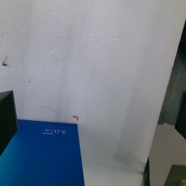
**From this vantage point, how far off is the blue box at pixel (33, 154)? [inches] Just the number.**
7.5

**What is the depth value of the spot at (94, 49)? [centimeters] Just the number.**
24.8

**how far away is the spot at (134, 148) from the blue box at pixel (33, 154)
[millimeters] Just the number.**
192

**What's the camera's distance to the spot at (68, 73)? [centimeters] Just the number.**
25.3

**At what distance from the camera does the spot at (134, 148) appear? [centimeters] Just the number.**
31.4

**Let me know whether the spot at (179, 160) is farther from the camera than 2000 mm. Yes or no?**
no

